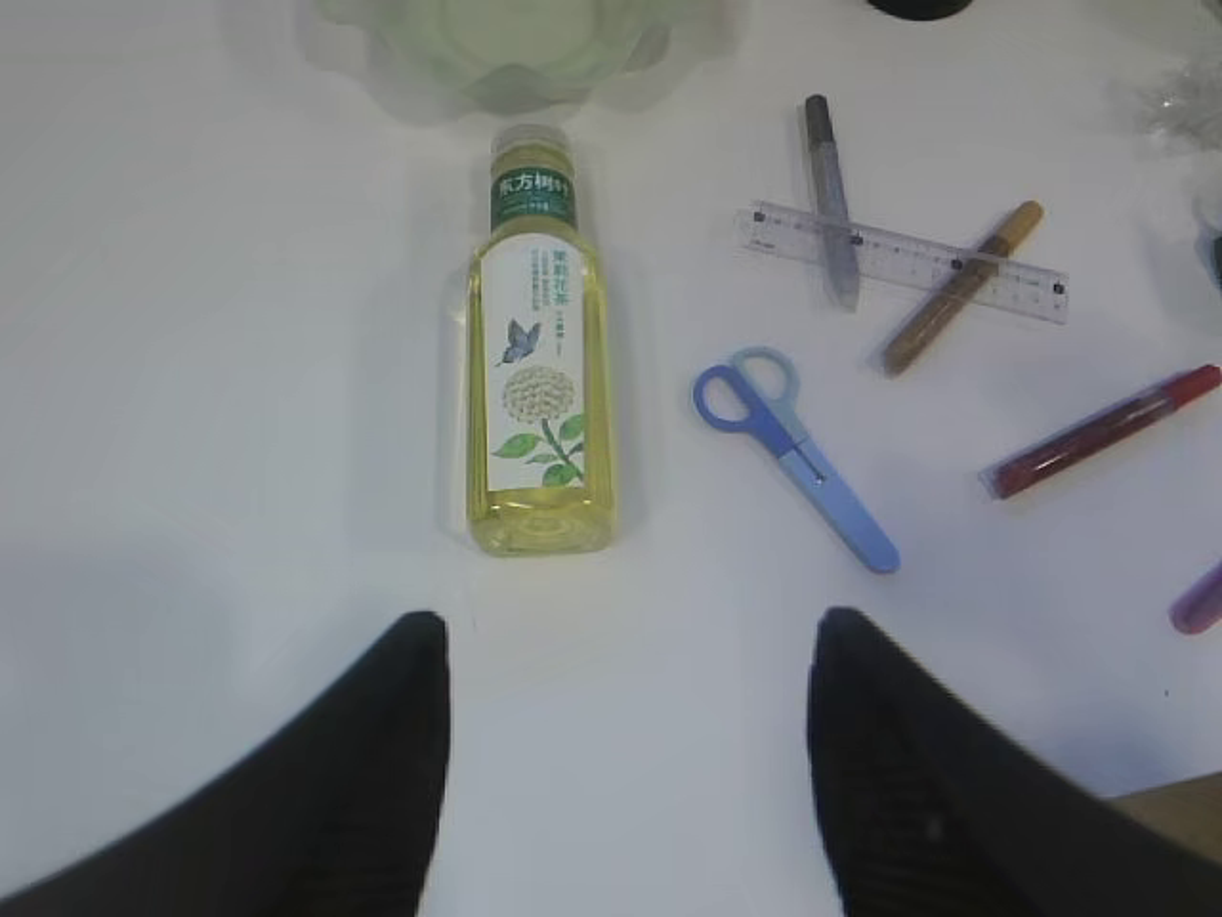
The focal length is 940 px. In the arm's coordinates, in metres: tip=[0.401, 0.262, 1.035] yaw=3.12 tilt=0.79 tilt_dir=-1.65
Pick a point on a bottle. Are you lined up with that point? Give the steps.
Bottle: at (543, 363)
Where the gripper would land if lowered vertically: (580, 789)
Gap right in the picture ~ -0.020 m
Gap up in the picture ~ 0.158 m
Picture right, in the arm's axes = (cos(yaw), sin(yaw)) = (cos(3.12), sin(3.12)) = (-1.000, 0.022)
Picture up, in the arm's axes = (-sin(yaw), cos(yaw)) = (-0.022, -1.000)
Move = gap right * picture right + gap up * picture up = -0.020 * (-1.000, 0.022) + 0.158 * (-0.022, -1.000) = (0.017, -0.158) m
Target = tip + move = (0.401, 0.262) + (0.017, -0.158) = (0.418, 0.104) m
Length of the move = sqrt(0.017**2 + (-0.158)**2) = 0.159 m
Lined up (within 0.02 m)? 0.159 >= 0.02, so no
